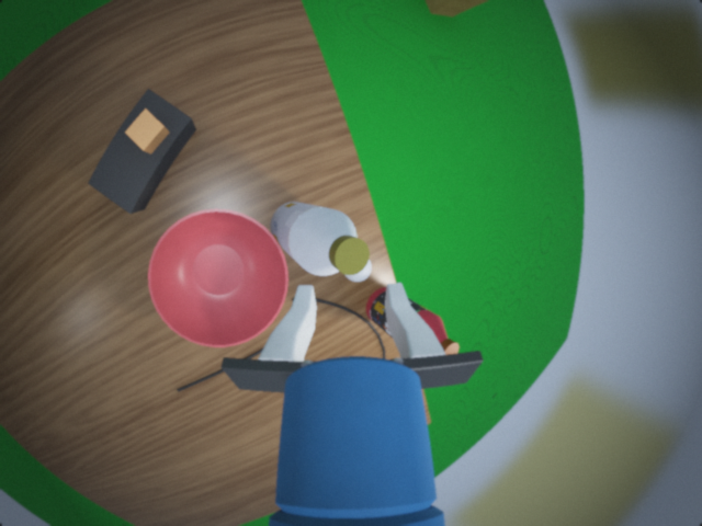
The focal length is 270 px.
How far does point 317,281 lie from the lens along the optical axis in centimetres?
40.5

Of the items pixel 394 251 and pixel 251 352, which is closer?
pixel 251 352

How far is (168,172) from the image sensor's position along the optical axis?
0.892 feet

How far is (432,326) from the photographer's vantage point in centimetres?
35.0

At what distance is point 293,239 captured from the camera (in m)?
0.24

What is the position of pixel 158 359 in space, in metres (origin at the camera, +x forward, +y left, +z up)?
(0.318, 0.288, -0.145)

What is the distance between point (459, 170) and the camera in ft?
5.48

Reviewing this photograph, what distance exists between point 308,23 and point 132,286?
44.7cm

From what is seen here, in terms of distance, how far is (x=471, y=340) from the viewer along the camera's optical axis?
7.430 ft

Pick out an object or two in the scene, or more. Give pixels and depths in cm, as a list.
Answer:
- bottle [319, 239]: 22.6 cm
- cube [147, 132]: 18.2 cm
- box [136, 167]: 20.7 cm
- bowl [217, 277]: 33.2 cm

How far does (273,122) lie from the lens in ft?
1.03

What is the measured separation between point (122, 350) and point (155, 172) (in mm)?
268

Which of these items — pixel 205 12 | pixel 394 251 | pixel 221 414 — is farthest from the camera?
pixel 394 251

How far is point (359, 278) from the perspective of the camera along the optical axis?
15.39 inches

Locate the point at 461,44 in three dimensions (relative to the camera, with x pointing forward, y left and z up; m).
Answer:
(1.416, -0.806, 1.600)

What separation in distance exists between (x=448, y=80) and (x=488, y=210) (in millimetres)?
1029

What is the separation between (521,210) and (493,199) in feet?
1.71
